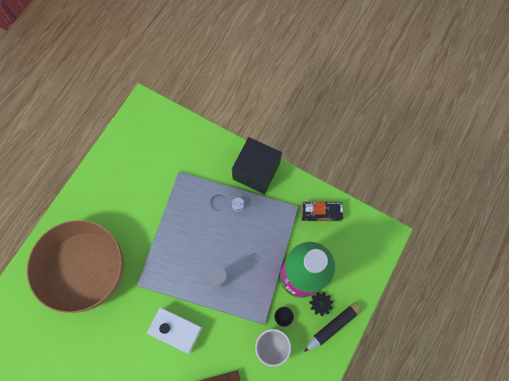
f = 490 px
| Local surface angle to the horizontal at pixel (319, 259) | 0 degrees |
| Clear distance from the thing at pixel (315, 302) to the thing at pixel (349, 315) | 1 cm |
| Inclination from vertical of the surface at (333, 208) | 90 degrees |
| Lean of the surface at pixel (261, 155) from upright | 90 degrees |
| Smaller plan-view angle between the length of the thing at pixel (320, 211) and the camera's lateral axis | 0 degrees |
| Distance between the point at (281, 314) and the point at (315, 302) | 6 cm |
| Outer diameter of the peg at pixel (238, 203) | 2 cm |
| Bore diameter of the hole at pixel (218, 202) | 3 cm |
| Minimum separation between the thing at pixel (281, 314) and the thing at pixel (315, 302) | 3 cm |
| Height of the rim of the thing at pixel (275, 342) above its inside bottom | 4 cm |
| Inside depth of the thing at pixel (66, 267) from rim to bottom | 5 cm |
